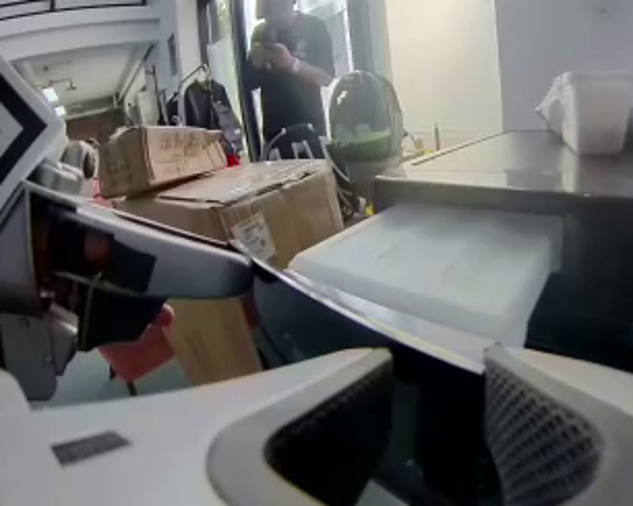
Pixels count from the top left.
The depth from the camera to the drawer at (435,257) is 0.167 metres.
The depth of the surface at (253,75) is 1.451 metres.
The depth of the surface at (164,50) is 3.455 metres.
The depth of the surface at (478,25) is 1.021 metres.
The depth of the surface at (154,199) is 0.698 metres.
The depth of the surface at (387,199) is 0.314 metres.
